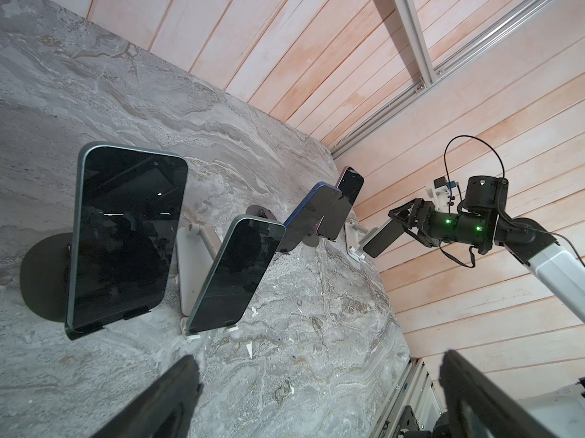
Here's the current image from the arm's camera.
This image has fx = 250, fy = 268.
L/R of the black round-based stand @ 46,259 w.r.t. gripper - Left.
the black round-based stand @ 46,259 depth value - 221 millimetres.
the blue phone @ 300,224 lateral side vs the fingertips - Left.
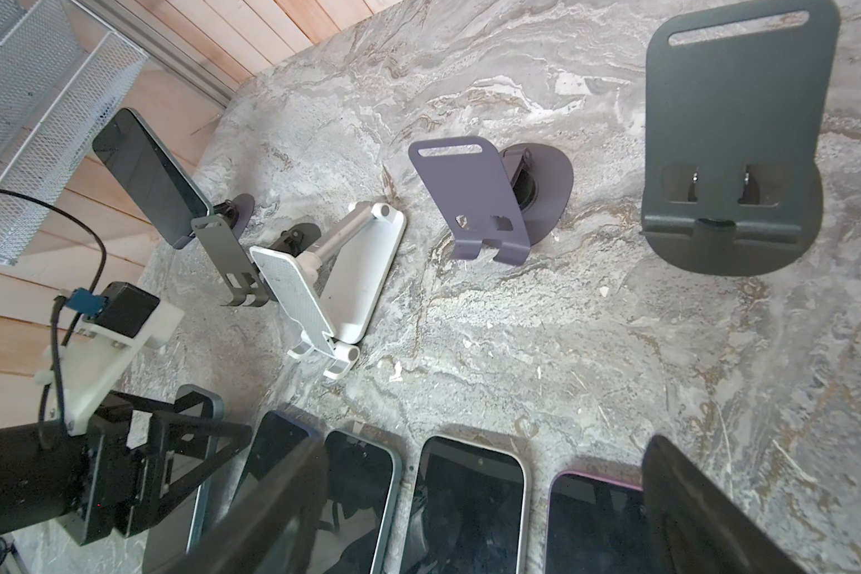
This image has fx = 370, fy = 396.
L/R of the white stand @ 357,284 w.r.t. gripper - Left.
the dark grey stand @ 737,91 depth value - 139 millimetres.
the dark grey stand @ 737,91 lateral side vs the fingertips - Right.
